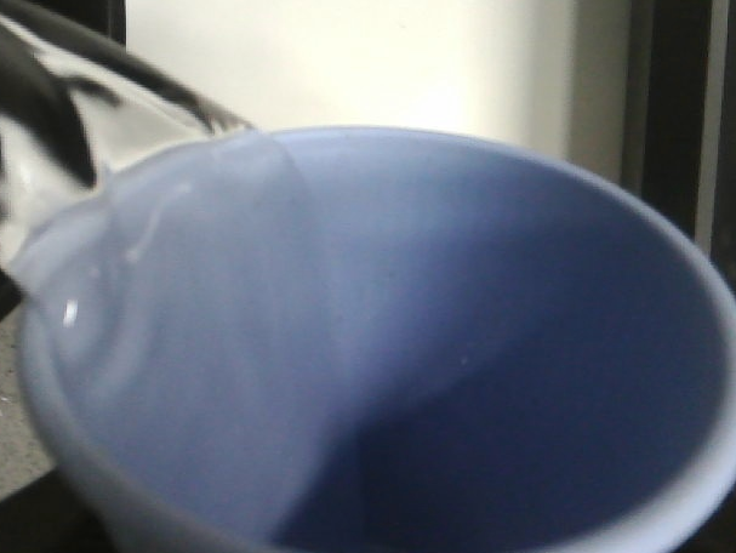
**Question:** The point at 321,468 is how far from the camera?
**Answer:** about 12.5 cm

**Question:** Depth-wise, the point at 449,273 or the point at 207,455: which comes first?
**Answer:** the point at 207,455

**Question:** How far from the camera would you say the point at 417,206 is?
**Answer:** about 11.2 cm

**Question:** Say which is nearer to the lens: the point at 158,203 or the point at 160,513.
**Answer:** the point at 160,513

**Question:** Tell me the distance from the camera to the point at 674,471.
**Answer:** about 6.4 cm

